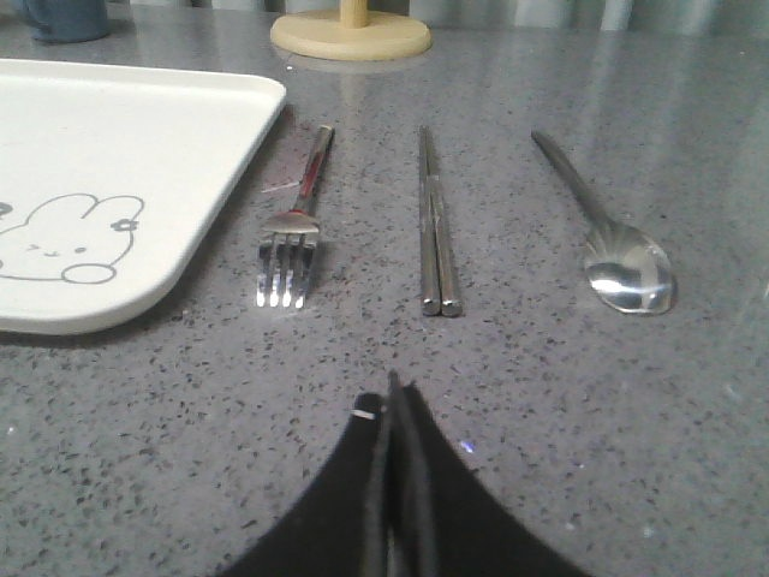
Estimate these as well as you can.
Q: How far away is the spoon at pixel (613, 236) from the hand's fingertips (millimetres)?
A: 193
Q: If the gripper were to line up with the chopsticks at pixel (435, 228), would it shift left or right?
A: right
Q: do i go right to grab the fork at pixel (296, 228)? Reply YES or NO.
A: NO
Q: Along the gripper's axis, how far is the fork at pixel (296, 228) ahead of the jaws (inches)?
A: 5.3
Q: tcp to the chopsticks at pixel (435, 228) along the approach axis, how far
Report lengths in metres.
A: 0.162
